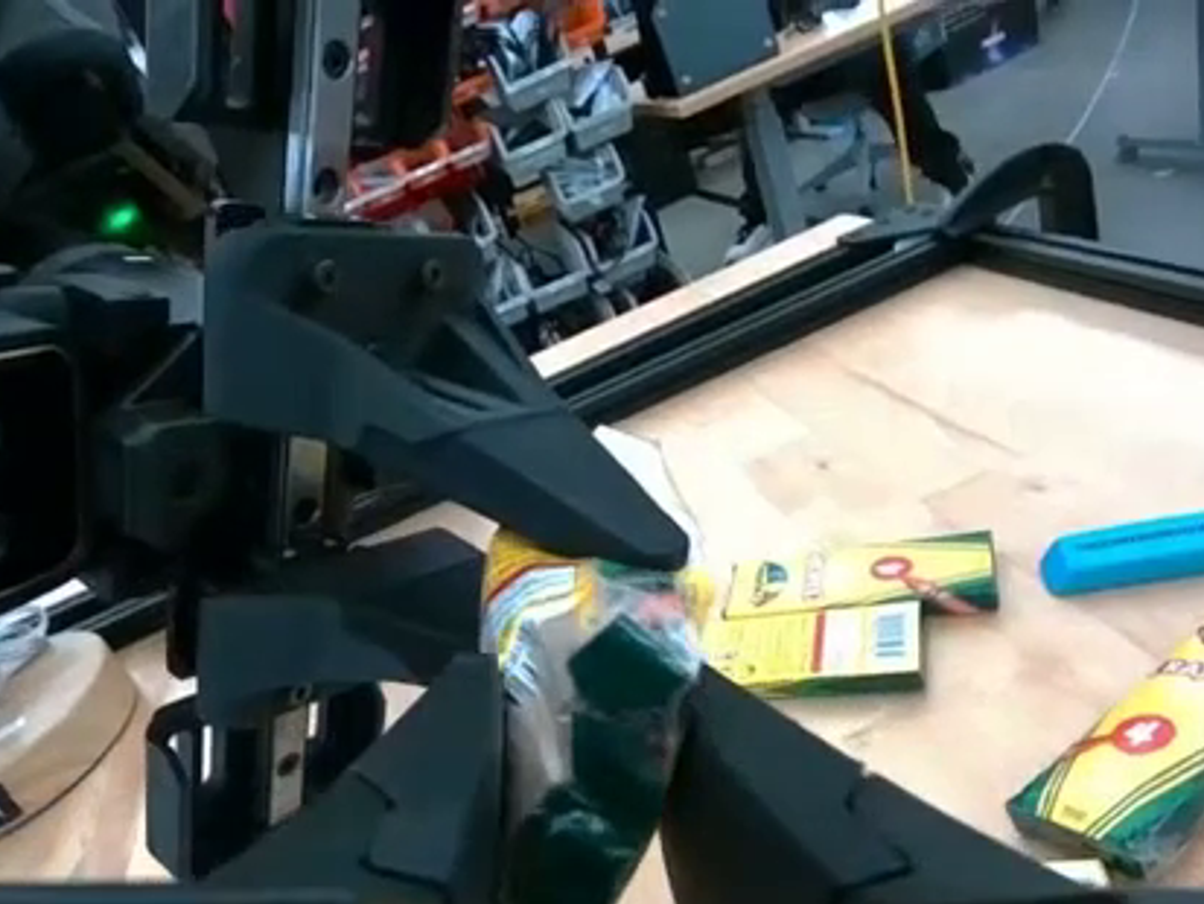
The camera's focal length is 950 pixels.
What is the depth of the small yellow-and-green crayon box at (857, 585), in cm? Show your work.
Actual span: about 9.5 cm
Edge pixels: (731, 599), (995, 570)
Span in the image = sqrt((995 - 731)^2 + (599 - 570)^2) = 266 px
Distance = focal length * actual span / span in the image = 950 * 9.5 / 266 = 33.9 cm
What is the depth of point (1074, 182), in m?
0.569
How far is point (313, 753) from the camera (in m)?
0.213
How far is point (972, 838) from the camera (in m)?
0.064
